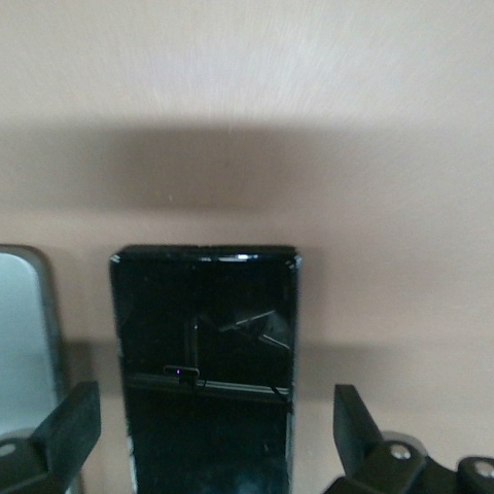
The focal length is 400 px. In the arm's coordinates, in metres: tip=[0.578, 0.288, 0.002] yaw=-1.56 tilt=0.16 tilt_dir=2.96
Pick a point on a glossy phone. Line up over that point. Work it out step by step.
Glossy phone: pixel (208, 356)
Spot straight below the gripper: (221, 393)
Offset right in the picture: about -0.004 m
Offset up in the picture: about 0.022 m
Picture right, in the arm's axes = (cos(yaw), sin(yaw)) = (cos(-1.56), sin(-1.56)) = (0.011, -1.000)
Picture up, in the arm's axes = (-sin(yaw), cos(yaw)) = (1.000, 0.011)
Move = offset right * picture right + offset up * picture up = -0.004 * (0.011, -1.000) + 0.022 * (1.000, 0.011) = (0.022, 0.004) m
New position = tip + move = (0.578, 0.288) + (0.022, 0.004) = (0.600, 0.292) m
Distance to move = sqrt(0.022^2 + 0.004^2) = 0.022 m
Lined up already (within 0.02 m)? 0.022 >= 0.02, so no
